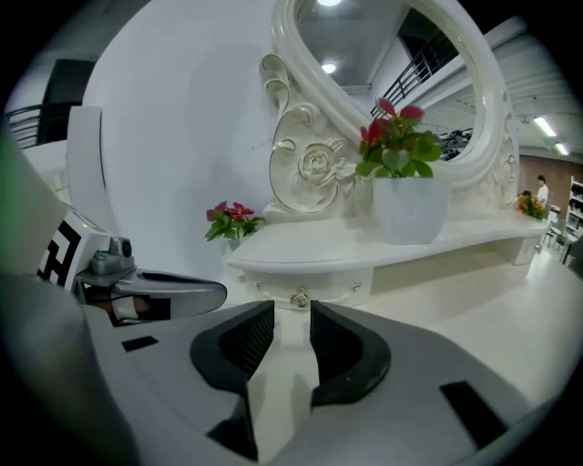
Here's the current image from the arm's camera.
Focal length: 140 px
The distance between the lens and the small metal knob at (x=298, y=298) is 15.6cm.
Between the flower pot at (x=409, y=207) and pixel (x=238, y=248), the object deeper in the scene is pixel (x=238, y=248).
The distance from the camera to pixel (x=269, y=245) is 17.7cm.
